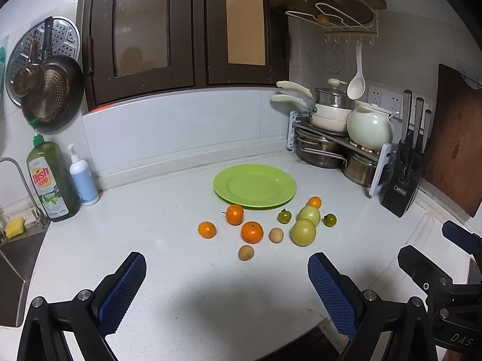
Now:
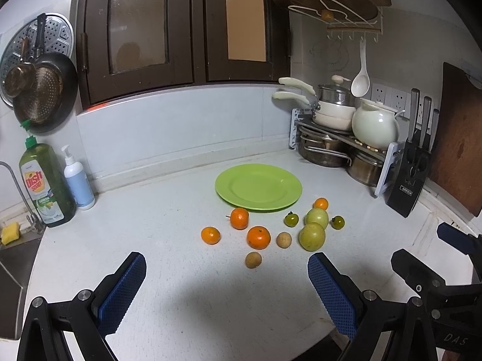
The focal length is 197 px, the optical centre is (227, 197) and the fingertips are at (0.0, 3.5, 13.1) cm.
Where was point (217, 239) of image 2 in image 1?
[213, 233]
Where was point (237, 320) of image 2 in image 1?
[229, 309]
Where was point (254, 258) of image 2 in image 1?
[246, 251]
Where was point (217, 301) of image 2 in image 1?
[211, 292]
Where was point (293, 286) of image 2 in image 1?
[283, 279]
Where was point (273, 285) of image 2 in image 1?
[264, 278]
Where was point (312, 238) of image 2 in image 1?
[303, 233]
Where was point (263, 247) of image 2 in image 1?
[256, 242]
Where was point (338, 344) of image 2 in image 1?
[327, 336]
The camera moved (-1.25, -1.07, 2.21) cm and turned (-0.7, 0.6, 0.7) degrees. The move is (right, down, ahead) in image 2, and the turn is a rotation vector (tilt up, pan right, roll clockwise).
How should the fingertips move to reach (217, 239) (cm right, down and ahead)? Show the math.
In image 1: (213, 233)
Lens distortion: small
Corrected for the turn = (213, 233) rotated by (0.7, -0.6, -0.7) degrees = (211, 231)
Parallax in y = 231 - 239 = -8 px, too small to triangulate
Estimated depth: about 35.5 cm
Right of the camera: about -1.7 cm
Down from the camera: about 7.7 cm
From the fingertips = (right, down, depth) - fingertips = (-1.7, 7.7, 35.5) - (0.0, 3.5, 13.1) = (-1.7, 4.2, 22.4) cm
Between the fingers? no
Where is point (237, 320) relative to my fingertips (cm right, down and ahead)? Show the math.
In image 1: (229, 309)
Lens distortion: too large to triangulate
Estimated depth: about 23.6 cm
Right of the camera: about 1.5 cm
Down from the camera: about 17.4 cm
From the fingertips = (right, down, depth) - fingertips = (1.5, 17.4, 23.6) - (0.0, 3.5, 13.1) = (1.5, 13.9, 10.5) cm
Between the fingers? no
